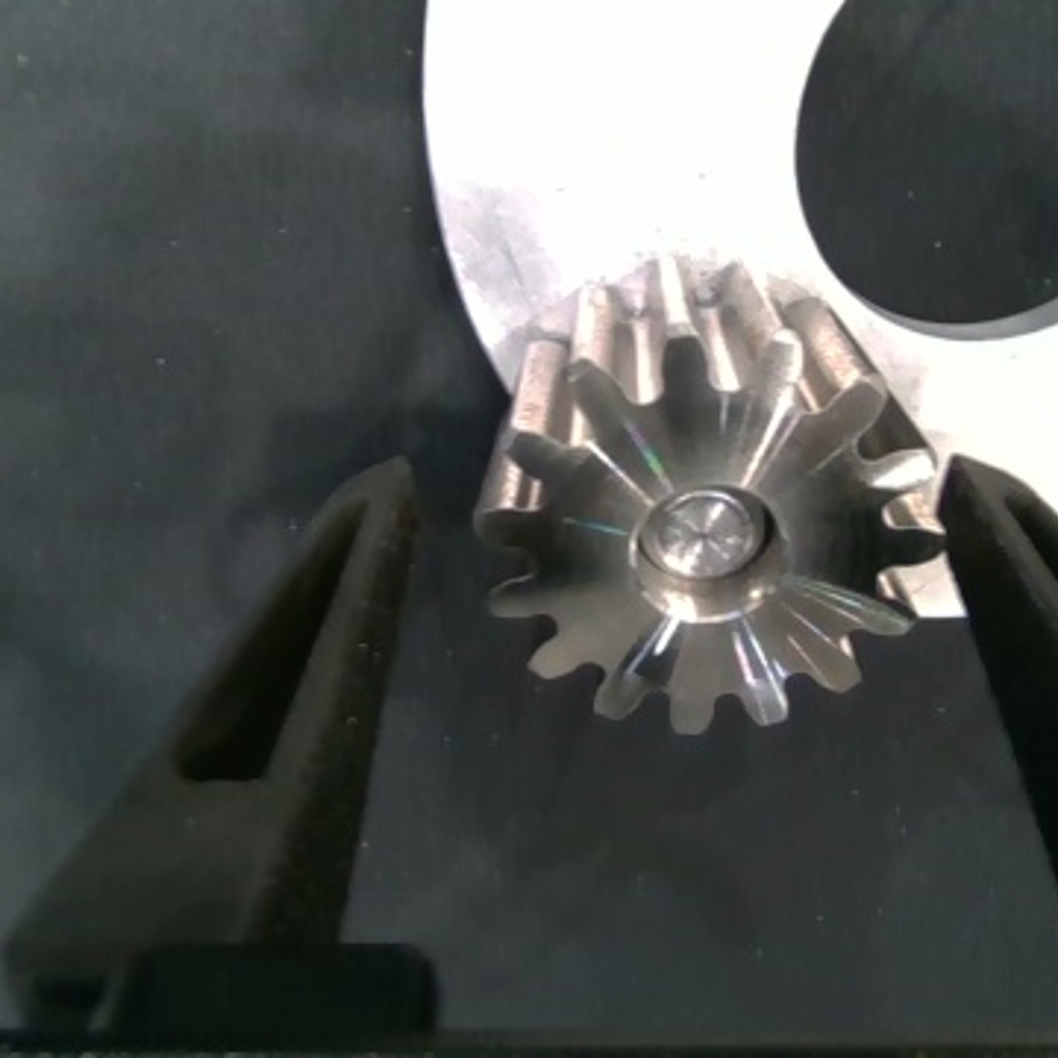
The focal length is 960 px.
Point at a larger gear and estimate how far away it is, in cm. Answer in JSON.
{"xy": [709, 559], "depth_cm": 10.7}
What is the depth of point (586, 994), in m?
0.201
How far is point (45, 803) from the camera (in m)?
0.181
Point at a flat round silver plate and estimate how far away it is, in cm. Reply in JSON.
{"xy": [606, 148], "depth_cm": 11.3}
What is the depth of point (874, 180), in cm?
12.2
